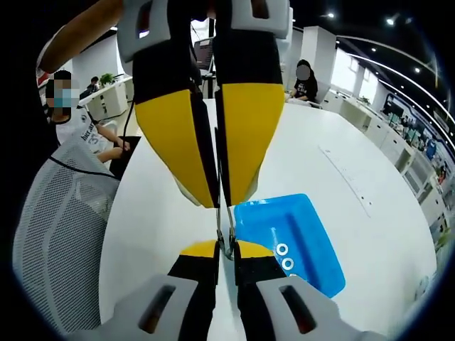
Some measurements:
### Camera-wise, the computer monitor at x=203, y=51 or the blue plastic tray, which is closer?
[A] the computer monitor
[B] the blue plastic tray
B

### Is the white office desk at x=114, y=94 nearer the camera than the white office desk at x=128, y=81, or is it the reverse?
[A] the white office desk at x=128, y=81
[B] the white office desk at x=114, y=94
B

